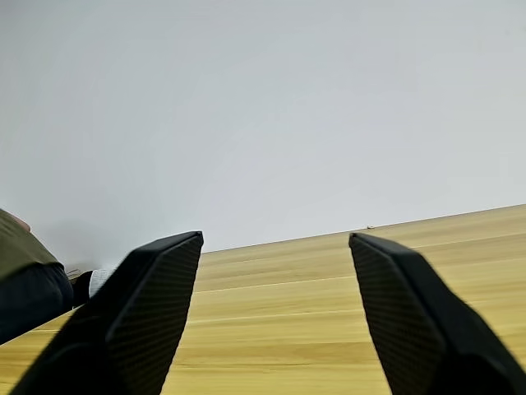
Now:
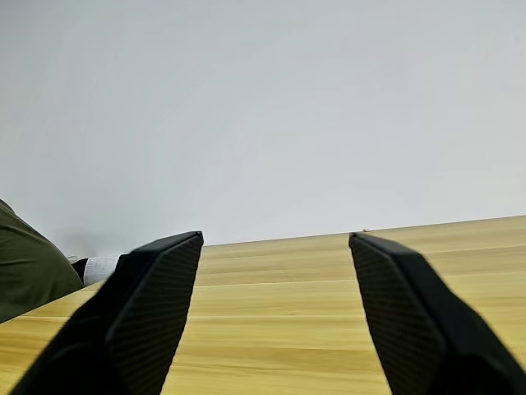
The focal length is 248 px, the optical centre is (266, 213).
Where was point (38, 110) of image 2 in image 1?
[39, 126]
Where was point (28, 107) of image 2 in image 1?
[29, 123]
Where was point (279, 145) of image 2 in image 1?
[278, 148]
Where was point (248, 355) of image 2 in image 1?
[266, 352]
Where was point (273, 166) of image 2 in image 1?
[274, 169]
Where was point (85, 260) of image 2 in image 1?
[90, 273]
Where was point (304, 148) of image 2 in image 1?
[304, 150]
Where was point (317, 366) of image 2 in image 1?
[335, 358]
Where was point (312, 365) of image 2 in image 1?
[330, 357]
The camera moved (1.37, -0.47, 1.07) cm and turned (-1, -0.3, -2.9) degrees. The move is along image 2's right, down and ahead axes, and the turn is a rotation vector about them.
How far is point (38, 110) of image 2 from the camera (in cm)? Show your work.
Match in image 1: (39, 126)
Lens distortion: small
Without the rotation = (39, 126) rotated by (1, 0.3, 2.9) degrees = (45, 110)
Disparity in x = 45 - 38 = 7 px, too small to triangulate
Depth by eye ≈ 84.7 cm
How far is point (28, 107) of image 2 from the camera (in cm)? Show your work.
Match in image 1: (29, 123)
Lens distortion: small
Without the rotation = (29, 123) rotated by (1, 0.3, 2.9) degrees = (35, 107)
Disparity in x = 35 - 28 = 7 px, too small to triangulate
Depth by eye ≈ 85.3 cm
